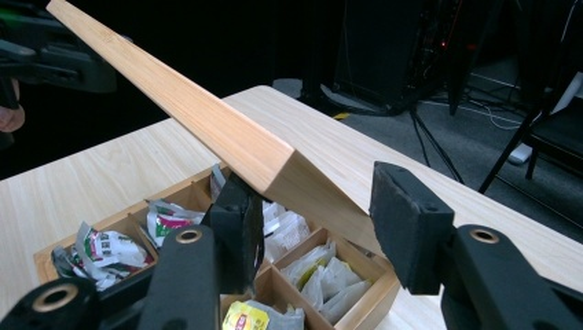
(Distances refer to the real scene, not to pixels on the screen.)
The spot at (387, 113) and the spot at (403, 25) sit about 48.9 cm from each other.
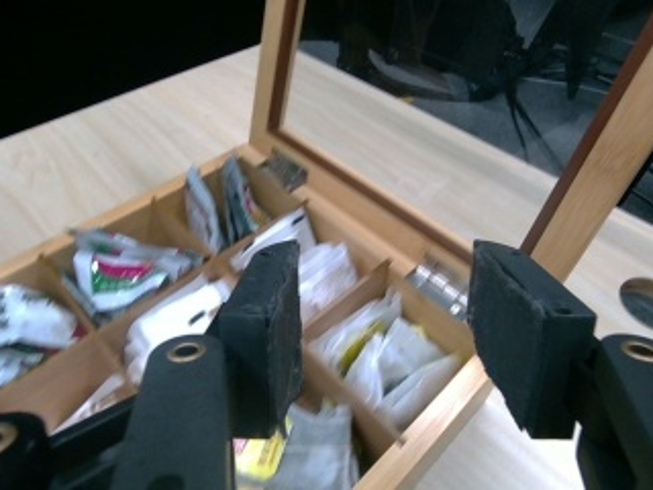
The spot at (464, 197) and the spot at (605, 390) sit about 17.7 cm from each other.
